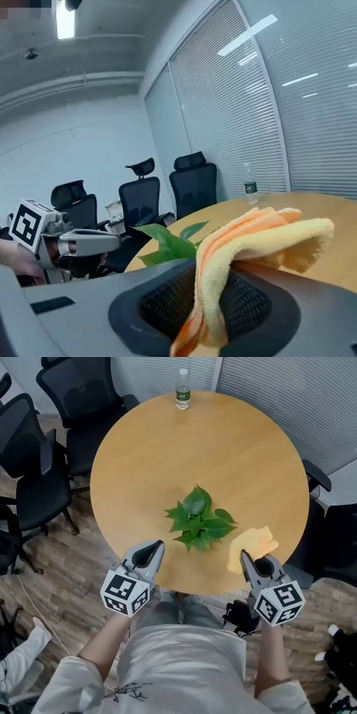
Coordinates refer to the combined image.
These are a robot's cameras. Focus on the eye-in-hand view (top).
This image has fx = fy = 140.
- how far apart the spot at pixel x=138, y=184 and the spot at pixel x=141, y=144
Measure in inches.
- My estimate is 57.4in.
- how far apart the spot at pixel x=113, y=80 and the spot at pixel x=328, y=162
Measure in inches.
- My estimate is 125.2in.
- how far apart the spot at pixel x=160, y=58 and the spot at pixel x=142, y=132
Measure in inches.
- My estimate is 53.0in.
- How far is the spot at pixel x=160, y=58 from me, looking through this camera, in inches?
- The spot at pixel x=160, y=58 sits about 72.1in away.
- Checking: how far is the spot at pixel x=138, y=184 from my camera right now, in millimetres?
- The camera is 1543mm from the spot at pixel x=138, y=184.
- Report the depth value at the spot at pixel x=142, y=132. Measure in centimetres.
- About 280.1cm from the camera.
